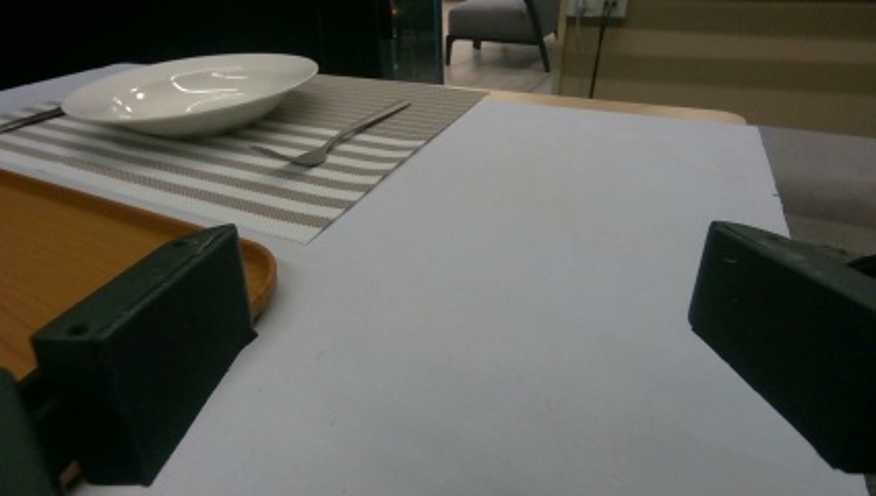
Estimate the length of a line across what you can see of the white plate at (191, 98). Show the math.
Real size ≈ 18.2 cm
Edge pixels: (62, 108), (289, 89)
Apparent size = √((289 − 62)² + (108 − 89)²) = 228 px
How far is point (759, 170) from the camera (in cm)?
29.7
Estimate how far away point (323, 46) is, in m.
1.409
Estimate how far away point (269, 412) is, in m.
0.159
